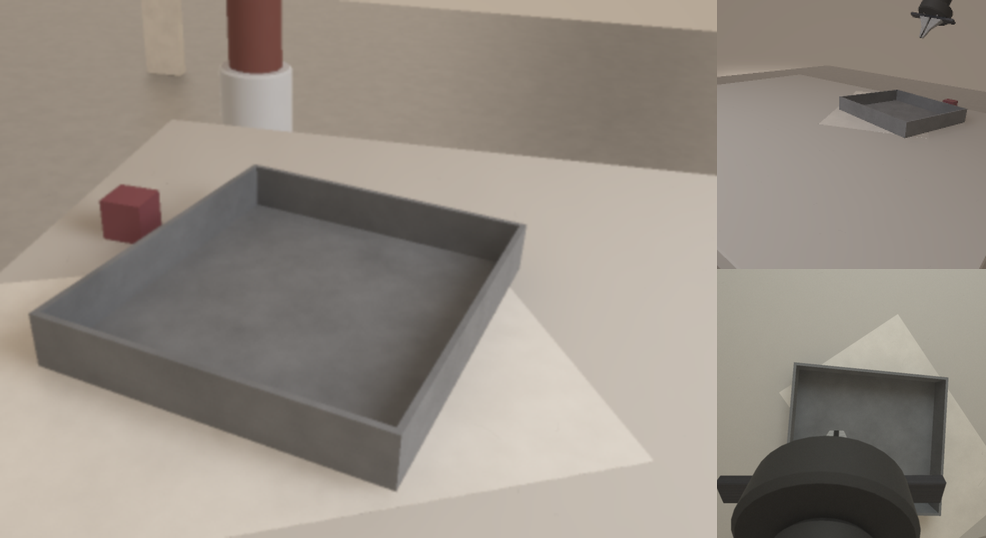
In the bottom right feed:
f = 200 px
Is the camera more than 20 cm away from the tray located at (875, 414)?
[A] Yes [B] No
[A] Yes
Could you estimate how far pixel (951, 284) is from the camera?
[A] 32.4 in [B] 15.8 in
[B] 15.8 in
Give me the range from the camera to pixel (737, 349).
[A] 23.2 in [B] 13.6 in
[B] 13.6 in
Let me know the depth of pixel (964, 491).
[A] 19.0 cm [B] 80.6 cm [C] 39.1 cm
[C] 39.1 cm
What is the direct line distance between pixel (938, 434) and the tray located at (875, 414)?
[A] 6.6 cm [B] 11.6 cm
[B] 11.6 cm
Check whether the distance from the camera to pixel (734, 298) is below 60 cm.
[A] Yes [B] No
[A] Yes
